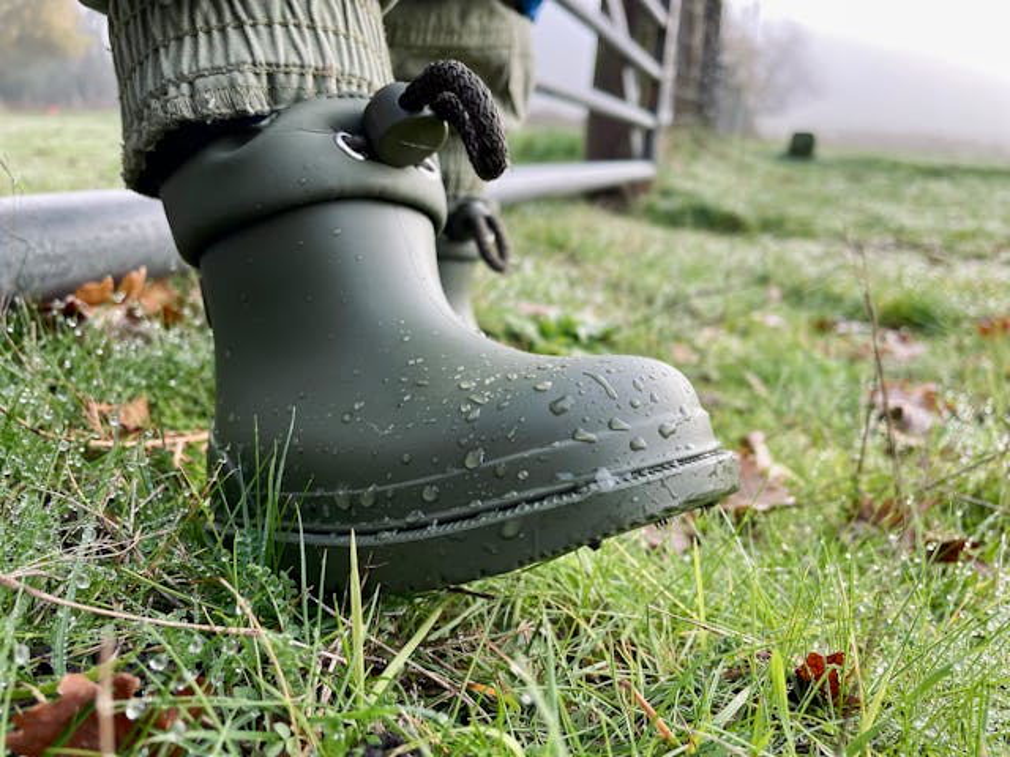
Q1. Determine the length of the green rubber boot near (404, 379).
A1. roughly 18.2cm

